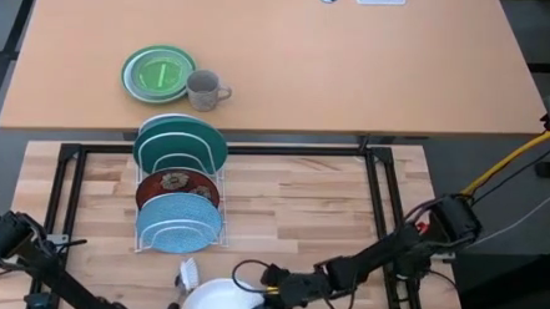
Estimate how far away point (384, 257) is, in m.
0.741
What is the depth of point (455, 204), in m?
0.681
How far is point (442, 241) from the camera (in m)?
0.730
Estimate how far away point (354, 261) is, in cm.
80.2
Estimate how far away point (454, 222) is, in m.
0.676
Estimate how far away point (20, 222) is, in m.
0.692
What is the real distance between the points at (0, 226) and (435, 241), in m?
0.792
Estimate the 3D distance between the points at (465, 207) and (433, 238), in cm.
10.6
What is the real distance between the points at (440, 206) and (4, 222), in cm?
75.5
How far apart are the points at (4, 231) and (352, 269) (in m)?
0.652
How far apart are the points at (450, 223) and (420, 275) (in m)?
0.278
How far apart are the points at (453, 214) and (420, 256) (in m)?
0.191
